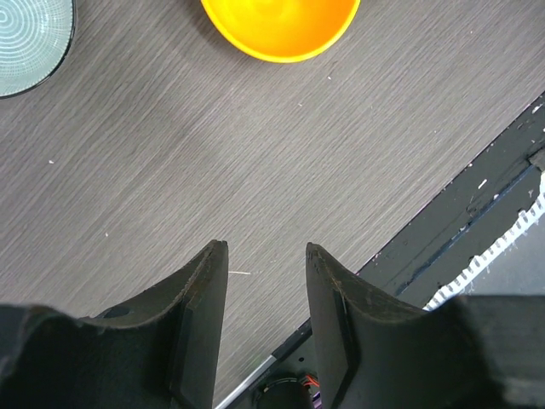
Query: Tell me if the teal bowl located at (37, 27) is further right than the fingers. Write 1 for yes and 0 for no.
Result: 0
Query: Estimate how far the yellow bowl located at (273, 30) sits to the left or right of the gripper tips. Measure in inches. Positive means right.
Result: 0.2
Query: What is the projected distance from the fingertips to the teal bowl located at (37, 27) along the approach direction in inches?
Result: 6.1
